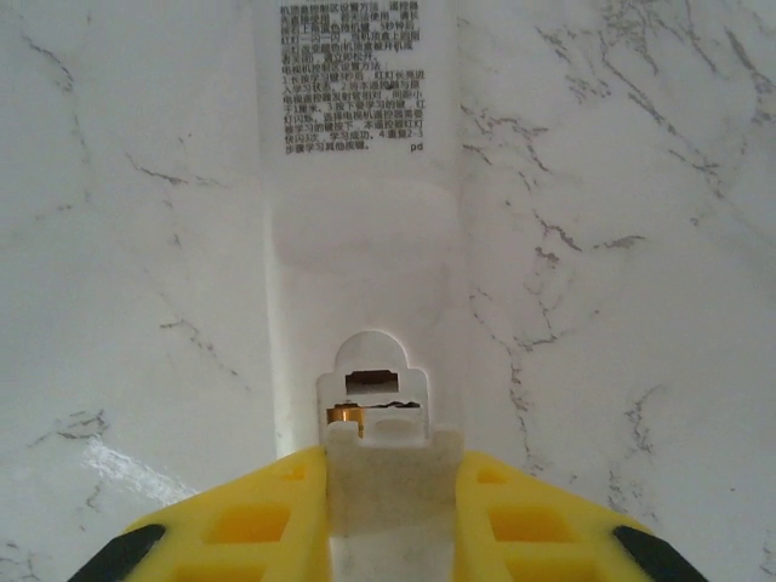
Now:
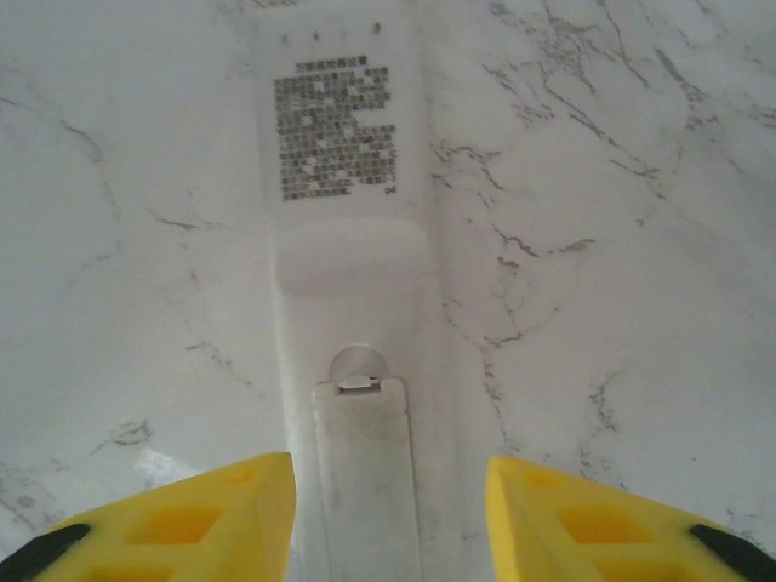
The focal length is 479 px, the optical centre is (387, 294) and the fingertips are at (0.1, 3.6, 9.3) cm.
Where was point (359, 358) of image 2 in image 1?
[371, 346]
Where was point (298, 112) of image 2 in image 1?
[308, 47]
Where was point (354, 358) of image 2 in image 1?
[366, 346]
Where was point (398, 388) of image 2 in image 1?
[418, 384]
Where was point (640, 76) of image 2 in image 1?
[708, 60]
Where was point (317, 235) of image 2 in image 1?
[325, 197]
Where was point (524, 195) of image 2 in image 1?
[571, 180]
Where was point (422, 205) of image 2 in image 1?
[452, 166]
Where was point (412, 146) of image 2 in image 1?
[444, 95]
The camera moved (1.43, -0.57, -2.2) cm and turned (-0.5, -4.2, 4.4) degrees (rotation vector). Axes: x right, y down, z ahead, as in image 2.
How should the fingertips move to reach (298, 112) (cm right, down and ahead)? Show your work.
Same point in image 1: (308, 47)
Lens distortion: small
With the camera's turn undone = (308, 47) rotated by (0.5, 4.2, -4.4) degrees = (325, 50)
Shift in y = 50 − 112 = -62 px
Pixels from centre = 50 − 294 = -244 px
Depth = (focal length × move down − pixels from centre × move ahead) ÷ shift = (479 × (-0.57) − (-244) × (-2.2)) ÷ (-62) = (-273.03 − 536.8) ÷ (-62) = -809.83 ÷ (-62) = 13.1 cm
Right of the camera = (x − centre x) × depth ÷ focal length = (298 − 387) × 13.1 ÷ 479 = -2.4 cm
Down from the camera = (y − centre y) × depth ÷ focal length = (112 − 294) × 13.1 ÷ 479 = -5.0 cm
Offset = (right, down, depth) − fingertips = (-2.4, -5.0, 13.1) − (0.1, 3.6, 9.3) = (-2.5, -8.6, 3.8) cm
Between the fingers? no
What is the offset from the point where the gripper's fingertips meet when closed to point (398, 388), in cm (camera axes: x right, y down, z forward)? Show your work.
Same point in image 1: (418, 384)
Lens distortion: small
With the camera's turn undone = (418, 384) rotated by (0.5, 4.2, -4.4) degrees = (460, 376)
Shift in x = 460 − 398 = 62 px
Pixels from centre = 460 − 387 = 73 px
Depth = (focal length × move right − pixels from centre × move ahead) ÷ shift = (479 × 1.43 − 73 × (-2.2)) ÷ 62 = (684.97 − (-160.6)) ÷ 62 = 845.57 ÷ 62 = 13.6 cm
Right of the camera = (x − centre x) × depth ÷ focal length = (398 − 387) × 13.6 ÷ 479 = 0.3 cm
Down from the camera = (y − centre y) × depth ÷ focal length = (388 − 294) × 13.6 ÷ 479 = 2.7 cm
Offset = (right, down, depth) − fingertips = (0.3, 2.7, 13.6) − (0.1, 3.6, 9.3) = (0.2, -0.9, 4.3) cm
Between the fingers? no
